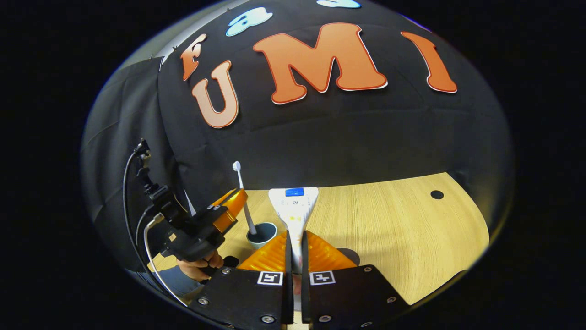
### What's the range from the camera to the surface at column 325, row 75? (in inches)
13.9 in.

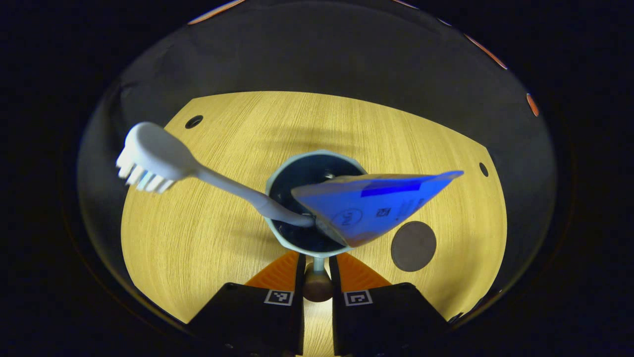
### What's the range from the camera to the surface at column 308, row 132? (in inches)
11.3 in.

